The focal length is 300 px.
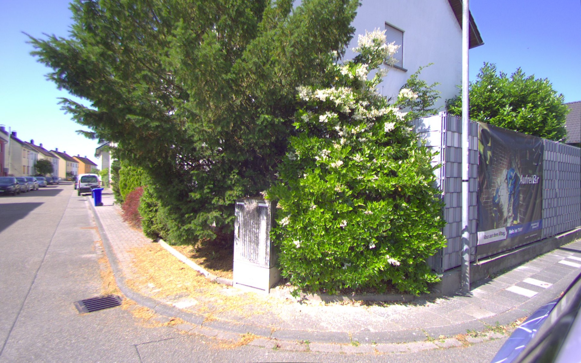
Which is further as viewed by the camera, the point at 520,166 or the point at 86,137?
the point at 520,166

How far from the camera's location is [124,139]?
4130 millimetres

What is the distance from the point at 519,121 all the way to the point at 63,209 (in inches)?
762

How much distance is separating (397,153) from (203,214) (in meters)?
2.75

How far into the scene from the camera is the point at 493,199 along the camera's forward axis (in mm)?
4771

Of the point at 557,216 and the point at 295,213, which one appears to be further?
the point at 557,216

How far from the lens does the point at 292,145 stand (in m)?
3.59

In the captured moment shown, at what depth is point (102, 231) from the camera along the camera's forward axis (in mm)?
8575

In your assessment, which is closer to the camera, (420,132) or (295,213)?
(295,213)

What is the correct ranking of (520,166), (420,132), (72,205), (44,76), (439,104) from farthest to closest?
(72,205)
(439,104)
(520,166)
(420,132)
(44,76)

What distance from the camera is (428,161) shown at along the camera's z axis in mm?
3582

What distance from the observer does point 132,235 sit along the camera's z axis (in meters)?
7.96

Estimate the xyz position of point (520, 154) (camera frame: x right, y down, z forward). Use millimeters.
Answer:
(4201, -412, 5387)

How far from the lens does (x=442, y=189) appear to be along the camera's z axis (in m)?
3.97

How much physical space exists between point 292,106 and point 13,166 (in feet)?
220

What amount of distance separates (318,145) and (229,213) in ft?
5.40

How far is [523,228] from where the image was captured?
17.8ft

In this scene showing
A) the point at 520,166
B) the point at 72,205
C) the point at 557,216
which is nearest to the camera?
the point at 520,166

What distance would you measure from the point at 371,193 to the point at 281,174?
3.74 feet

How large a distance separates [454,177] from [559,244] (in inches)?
185

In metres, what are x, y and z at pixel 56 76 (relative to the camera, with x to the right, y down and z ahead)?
(-2.66, -1.13, 3.47)

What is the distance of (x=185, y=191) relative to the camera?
4.50 meters

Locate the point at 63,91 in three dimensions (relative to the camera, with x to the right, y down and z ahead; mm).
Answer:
(-2670, -992, 3590)
